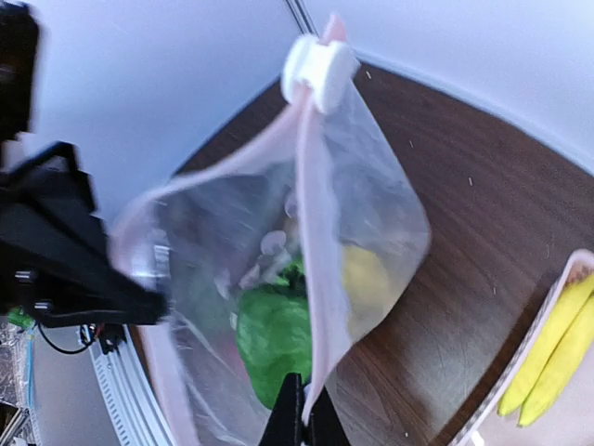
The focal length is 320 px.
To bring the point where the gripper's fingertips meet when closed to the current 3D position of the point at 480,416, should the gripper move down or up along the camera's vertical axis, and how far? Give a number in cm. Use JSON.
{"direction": "down", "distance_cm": 12.5}

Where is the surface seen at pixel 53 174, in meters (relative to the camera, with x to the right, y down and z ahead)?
(-0.110, -0.021, 0.109)

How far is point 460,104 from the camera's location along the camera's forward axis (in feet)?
1.493

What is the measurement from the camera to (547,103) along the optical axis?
1.113 feet

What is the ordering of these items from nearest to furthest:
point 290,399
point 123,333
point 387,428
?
point 290,399
point 387,428
point 123,333

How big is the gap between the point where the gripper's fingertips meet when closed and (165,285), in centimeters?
6.7

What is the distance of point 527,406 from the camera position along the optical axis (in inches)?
8.25

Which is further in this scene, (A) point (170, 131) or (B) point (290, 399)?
(A) point (170, 131)

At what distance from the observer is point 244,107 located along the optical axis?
0.665 meters

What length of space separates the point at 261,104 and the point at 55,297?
607 mm

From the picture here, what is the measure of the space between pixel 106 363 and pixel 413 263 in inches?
22.18

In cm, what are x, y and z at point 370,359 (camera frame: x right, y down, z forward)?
(8.0, 16.0, 33.6)

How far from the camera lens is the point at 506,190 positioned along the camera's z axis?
36.2 centimetres

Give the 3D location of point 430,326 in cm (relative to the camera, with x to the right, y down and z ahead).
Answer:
(14.8, 12.1, 32.8)

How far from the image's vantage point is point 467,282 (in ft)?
1.094

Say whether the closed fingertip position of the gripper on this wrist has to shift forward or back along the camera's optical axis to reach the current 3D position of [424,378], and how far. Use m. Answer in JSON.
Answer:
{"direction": "forward", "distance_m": 0.211}

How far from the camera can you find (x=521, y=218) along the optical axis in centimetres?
33.7

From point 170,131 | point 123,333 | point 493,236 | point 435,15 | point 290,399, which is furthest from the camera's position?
point 170,131

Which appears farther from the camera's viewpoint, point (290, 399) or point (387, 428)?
point (387, 428)

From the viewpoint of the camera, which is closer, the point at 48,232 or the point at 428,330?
the point at 48,232

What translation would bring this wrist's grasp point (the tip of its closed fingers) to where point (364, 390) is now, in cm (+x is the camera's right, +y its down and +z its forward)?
(7.0, 13.9, 22.9)

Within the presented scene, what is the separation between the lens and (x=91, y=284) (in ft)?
0.328

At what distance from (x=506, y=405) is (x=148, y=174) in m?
0.754

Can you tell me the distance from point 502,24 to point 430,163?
0.769 feet

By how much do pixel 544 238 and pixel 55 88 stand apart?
82.1cm

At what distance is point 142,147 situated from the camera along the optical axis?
61.5cm

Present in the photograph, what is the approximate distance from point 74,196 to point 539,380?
1.265 ft
